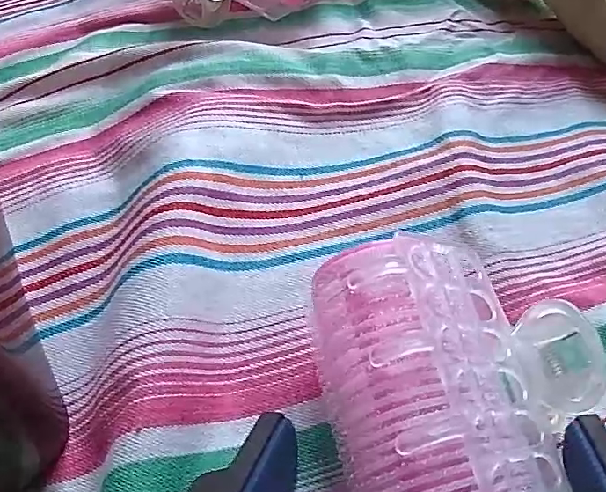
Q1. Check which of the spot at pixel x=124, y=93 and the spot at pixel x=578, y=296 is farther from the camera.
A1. spot at pixel x=124, y=93

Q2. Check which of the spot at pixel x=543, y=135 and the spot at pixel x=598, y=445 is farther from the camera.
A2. spot at pixel x=543, y=135

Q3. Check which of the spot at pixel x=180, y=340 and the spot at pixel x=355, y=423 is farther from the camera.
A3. spot at pixel x=180, y=340

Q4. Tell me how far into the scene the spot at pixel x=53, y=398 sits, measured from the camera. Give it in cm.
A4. 11.9

